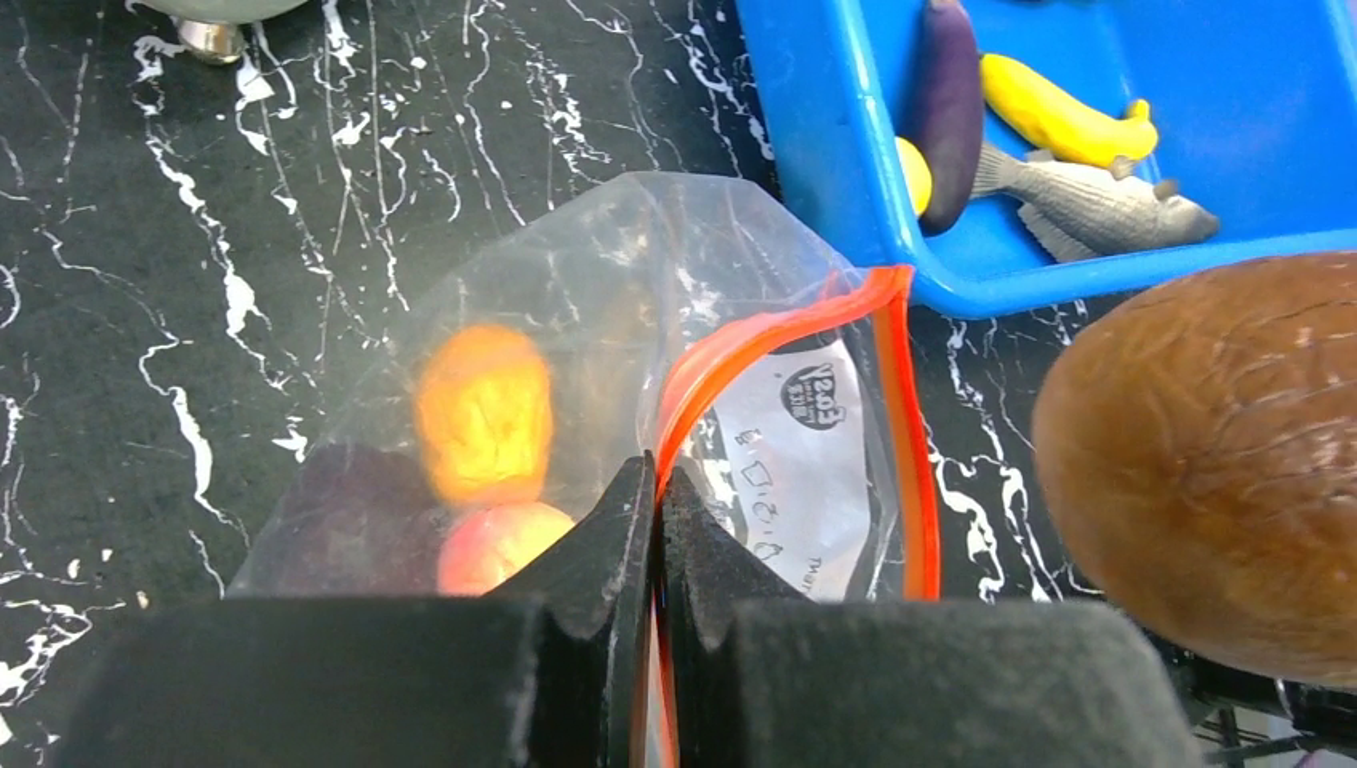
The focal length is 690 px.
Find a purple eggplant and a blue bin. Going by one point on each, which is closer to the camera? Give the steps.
Purple eggplant: pixel (944, 119), depth: about 41.5 cm
Blue bin: pixel (1240, 68), depth: about 47.4 cm
Compare the depths: 41.5 < 47.4
Answer: purple eggplant
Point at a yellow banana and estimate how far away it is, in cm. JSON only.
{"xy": [1085, 136], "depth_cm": 47.3}
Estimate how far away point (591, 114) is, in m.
0.39
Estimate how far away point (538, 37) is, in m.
0.39
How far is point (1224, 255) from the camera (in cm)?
35.2
